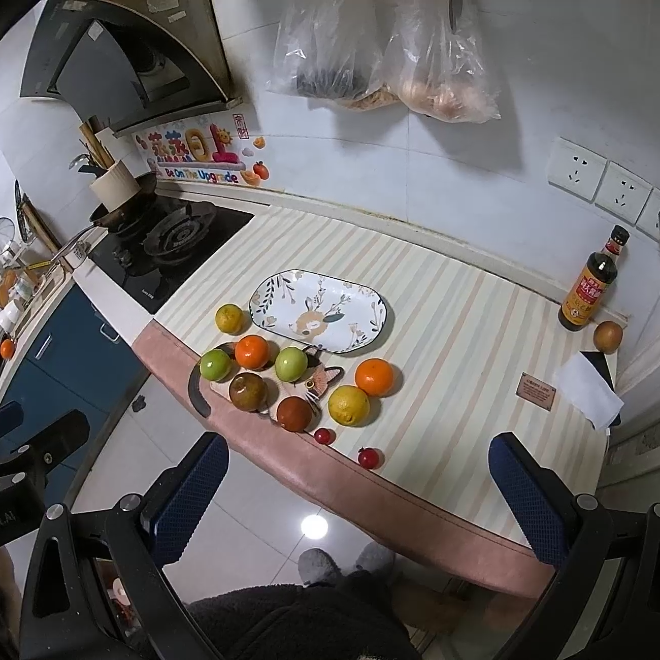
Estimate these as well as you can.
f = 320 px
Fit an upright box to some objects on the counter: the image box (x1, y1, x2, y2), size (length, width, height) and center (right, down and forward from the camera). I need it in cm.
brown egg: [277, 397, 313, 433], [4.8, 4.8, 4.8], [-5.2, 13.7, 48.2] cm
brown egg: [228, 372, 267, 412], [6.0, 5.3, 5.7], [-13.4, 10.9, 51.1] cm
yellow lemon: [215, 304, 243, 335], [5.0, 4.4, 5.4], [-19.7, -1.4, 60.9] cm
white patterned plate: [249, 270, 387, 353], [27.2, 14.8, 2.0], [-2.8, -4.1, 61.7] cm

